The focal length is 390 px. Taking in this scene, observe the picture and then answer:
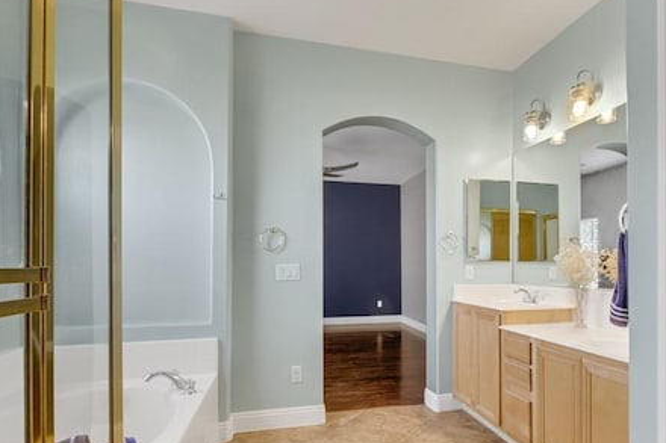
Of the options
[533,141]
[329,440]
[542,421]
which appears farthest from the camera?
[533,141]

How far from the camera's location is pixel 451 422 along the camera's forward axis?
269 cm

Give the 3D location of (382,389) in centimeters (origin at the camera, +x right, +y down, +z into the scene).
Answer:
(47, 158, 346)

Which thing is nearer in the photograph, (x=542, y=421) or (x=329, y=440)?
(x=542, y=421)

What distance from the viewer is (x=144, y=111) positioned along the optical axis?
2.77m

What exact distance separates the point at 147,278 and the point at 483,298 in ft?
8.19

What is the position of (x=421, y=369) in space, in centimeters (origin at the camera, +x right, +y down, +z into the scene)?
(100, 165, 408)

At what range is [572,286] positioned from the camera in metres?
2.33

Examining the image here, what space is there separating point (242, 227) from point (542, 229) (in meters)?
2.32

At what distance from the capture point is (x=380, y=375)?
390cm

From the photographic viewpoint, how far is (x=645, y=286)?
1191 mm

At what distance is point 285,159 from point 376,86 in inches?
37.0

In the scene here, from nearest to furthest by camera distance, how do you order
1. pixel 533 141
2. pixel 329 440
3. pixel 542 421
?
pixel 542 421, pixel 329 440, pixel 533 141

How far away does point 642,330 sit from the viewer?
1.20 metres

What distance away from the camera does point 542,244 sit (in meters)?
2.90

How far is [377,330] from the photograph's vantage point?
6551 mm

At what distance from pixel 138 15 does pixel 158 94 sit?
506 mm

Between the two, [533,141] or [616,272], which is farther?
[533,141]

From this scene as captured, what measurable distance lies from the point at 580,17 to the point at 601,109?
684 millimetres

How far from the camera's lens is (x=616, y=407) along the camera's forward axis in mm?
1414

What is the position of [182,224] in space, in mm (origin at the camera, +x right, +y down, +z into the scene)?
(-975, 36, 2745)

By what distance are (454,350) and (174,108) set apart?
106 inches

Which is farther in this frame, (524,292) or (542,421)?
(524,292)
